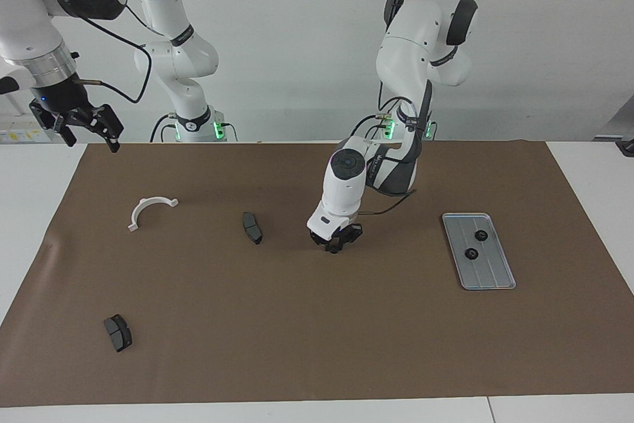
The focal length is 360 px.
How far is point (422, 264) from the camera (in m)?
0.978
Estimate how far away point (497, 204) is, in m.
1.101
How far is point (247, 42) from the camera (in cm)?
160.3
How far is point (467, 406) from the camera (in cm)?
77.7
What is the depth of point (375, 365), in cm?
82.3
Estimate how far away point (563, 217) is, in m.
1.078
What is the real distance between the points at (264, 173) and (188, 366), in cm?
60.2
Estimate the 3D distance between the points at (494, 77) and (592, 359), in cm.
143.3
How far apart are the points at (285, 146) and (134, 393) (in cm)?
82.7
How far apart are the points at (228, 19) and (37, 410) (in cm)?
145.4
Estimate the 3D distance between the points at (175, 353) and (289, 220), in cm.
45.4
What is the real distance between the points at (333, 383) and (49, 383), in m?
0.622
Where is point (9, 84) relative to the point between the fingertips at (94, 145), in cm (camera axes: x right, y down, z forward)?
-1.4, -5.7, -18.7
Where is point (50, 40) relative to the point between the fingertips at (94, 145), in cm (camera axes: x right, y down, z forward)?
4.9, -12.1, -19.0
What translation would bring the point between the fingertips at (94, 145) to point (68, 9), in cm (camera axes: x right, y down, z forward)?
7.0, -17.1, -18.2
